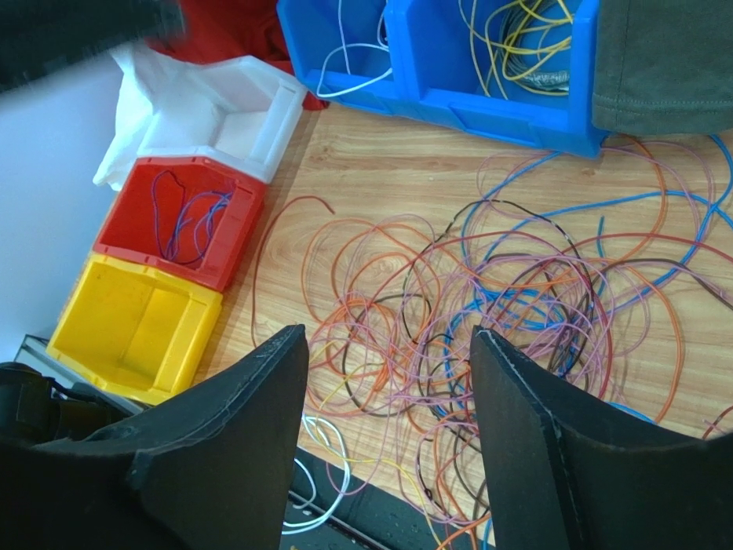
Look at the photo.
In this photo, the way the yellow bin at 138,318 must go, left or right, to reach the blue bin at 431,91 is right.
toward the dark green garment at 682,71, the camera-relative depth direction for the blue bin at 431,91: closer
To place the dark green garment at 682,71 at the blue bin at 431,91, the robot would have to move it horizontally to the left in the image.
In distance from the camera, the blue bin at 431,91 compared with the yellow bin at 138,318 is closer.
